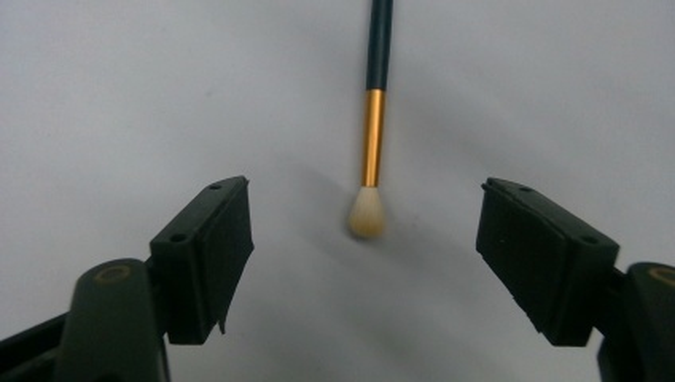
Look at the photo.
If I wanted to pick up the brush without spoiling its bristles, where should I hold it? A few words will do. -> By the dark handle
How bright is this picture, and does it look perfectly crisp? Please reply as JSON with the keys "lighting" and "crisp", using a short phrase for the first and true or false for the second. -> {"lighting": "dim and soft", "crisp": false}
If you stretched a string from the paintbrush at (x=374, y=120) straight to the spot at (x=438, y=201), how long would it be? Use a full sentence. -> The straight-line distance between the paintbrush at (x=374, y=120) and the spot at (x=438, y=201) is 4.1 cm.
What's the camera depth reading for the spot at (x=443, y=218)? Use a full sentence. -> As far as I can tell, the spot at (x=443, y=218) is 13.8 cm from the camera.
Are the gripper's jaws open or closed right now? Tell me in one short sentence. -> The gripper is open.
